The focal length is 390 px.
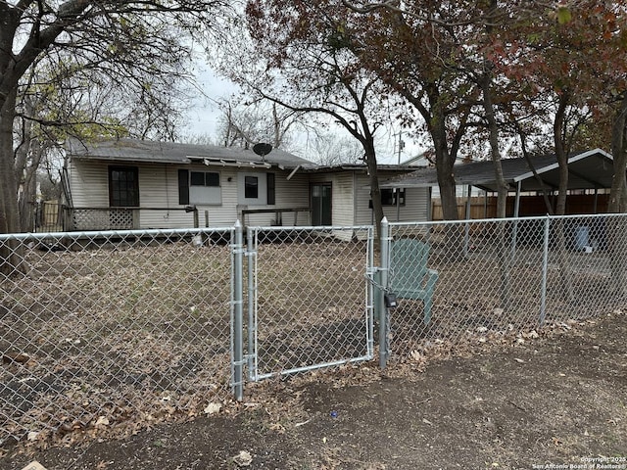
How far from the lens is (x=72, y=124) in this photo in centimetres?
788

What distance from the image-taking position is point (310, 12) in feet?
26.2

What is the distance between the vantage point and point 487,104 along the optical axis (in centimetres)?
515

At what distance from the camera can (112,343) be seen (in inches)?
149

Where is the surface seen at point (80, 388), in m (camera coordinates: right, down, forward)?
(-1.70, 1.12, 2.89)

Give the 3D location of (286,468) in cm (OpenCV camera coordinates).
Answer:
(-14, 124, 210)

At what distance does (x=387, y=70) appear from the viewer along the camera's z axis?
7.53 meters

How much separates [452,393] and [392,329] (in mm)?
1223

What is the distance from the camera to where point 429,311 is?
13.6 feet

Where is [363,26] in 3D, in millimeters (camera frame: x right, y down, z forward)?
(938, -3872, 7344)

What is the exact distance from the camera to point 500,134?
37.5 feet

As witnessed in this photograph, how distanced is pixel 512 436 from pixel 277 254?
7.06 meters

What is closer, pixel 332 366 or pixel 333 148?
pixel 332 366

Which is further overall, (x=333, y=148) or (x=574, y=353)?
(x=333, y=148)

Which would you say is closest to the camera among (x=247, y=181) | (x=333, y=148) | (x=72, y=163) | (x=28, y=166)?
(x=72, y=163)

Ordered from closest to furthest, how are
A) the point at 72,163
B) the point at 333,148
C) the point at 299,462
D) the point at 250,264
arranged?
the point at 299,462 → the point at 250,264 → the point at 72,163 → the point at 333,148

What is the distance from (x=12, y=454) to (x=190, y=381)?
3.70ft

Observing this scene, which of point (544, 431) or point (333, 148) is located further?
point (333, 148)

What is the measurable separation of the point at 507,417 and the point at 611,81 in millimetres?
4977

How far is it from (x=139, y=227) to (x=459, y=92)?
10272 millimetres

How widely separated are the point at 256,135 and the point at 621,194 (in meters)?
24.9

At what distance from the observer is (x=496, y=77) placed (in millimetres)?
5773

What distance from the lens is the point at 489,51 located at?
419 centimetres
